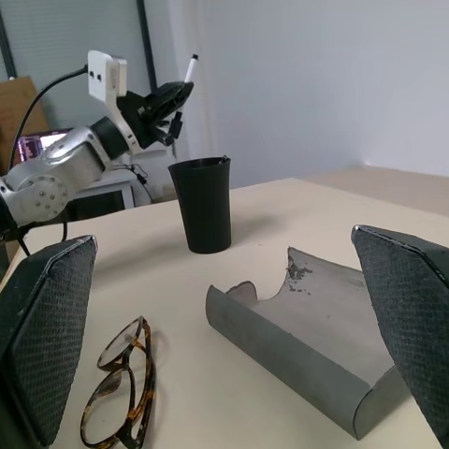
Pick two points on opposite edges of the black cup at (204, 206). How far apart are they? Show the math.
True span ≈ 13.2 cm
Endpoints: (199, 159), (209, 253)
Span in pixels = √((209 - 199)² + (253 - 159)²) = 95 px
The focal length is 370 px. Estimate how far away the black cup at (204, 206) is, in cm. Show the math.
Depth = focal length × true span / span in pixels = 370 × 13.2 / 95 = 51.4 cm
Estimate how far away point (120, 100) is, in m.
0.386
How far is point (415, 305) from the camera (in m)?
0.074
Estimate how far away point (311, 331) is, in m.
0.290
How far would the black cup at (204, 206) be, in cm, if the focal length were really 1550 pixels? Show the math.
Depth = focal length × true span / span in pixels = 1550 × 13.2 / 95 = 215.4 cm
